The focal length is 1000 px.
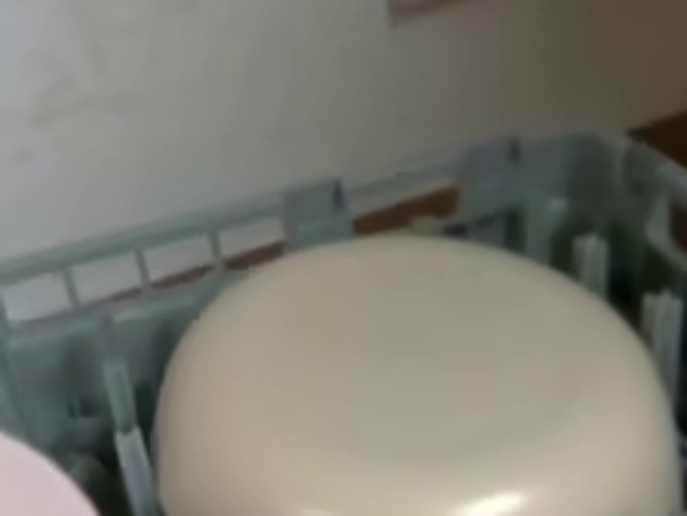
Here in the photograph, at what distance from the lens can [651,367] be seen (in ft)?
1.299

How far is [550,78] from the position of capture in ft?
2.440

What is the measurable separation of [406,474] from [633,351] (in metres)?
0.107

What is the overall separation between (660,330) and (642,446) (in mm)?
70

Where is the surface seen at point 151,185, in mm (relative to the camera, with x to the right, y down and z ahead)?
(-125, -47, 645)

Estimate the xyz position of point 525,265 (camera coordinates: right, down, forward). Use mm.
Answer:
(70, 4, 433)

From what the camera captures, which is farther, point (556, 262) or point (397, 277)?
point (556, 262)

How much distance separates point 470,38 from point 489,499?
42.9 centimetres

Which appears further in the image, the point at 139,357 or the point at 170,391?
the point at 139,357

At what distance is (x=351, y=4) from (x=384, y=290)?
294 millimetres

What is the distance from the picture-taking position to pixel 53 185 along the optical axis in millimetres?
615

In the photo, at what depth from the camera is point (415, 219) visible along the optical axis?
22.36 inches

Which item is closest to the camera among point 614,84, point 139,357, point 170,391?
point 170,391

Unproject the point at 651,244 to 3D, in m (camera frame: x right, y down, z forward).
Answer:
(0.140, -0.005, 0.523)

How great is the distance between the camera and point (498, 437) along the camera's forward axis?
34.9 centimetres

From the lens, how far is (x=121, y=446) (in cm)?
38.2

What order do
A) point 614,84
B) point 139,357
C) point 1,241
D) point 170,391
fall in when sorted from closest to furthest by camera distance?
point 170,391, point 139,357, point 1,241, point 614,84

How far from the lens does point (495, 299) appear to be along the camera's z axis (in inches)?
16.12

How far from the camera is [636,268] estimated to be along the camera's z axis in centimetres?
53.4

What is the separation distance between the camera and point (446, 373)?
37.4 cm

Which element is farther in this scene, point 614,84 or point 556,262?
point 614,84

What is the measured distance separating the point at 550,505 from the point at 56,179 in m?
0.390

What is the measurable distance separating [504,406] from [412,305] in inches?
2.48
